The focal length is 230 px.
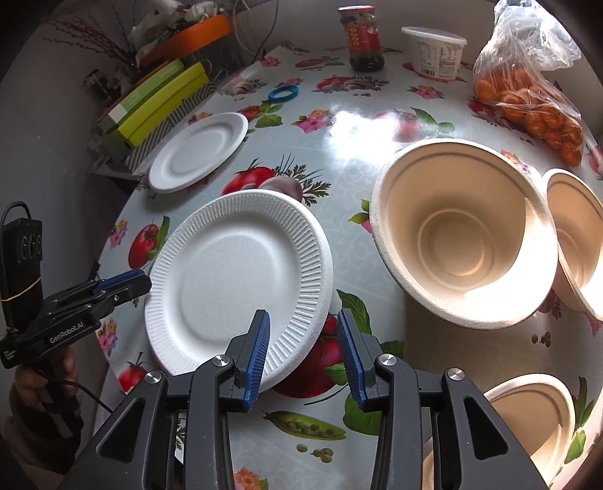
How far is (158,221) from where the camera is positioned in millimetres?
268

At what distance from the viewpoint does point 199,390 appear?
0.06 m

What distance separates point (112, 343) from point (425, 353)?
13.04 inches

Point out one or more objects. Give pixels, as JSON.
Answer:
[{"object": "white tub", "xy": [437, 51]}, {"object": "blue ring", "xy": [283, 92]}, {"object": "sauce jar", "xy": [364, 38]}]

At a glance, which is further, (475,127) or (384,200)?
(475,127)

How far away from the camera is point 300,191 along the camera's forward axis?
0.698ft

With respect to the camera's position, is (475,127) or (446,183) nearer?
(446,183)

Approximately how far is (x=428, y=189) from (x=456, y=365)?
0.13 m

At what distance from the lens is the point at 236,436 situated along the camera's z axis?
0.13m

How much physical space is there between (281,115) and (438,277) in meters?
0.29

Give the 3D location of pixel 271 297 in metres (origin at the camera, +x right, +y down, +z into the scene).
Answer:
(-0.021, 0.029, 0.165)

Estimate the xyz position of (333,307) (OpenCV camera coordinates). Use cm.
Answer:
(2.2, 3.5, 15.8)

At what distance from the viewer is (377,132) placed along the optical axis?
0.731ft

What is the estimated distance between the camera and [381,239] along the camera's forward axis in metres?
0.12

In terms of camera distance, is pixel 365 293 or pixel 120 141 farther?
pixel 120 141

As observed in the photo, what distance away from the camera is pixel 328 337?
150mm

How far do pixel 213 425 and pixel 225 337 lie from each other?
4.76 inches

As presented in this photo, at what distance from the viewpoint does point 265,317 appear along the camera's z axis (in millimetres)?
111
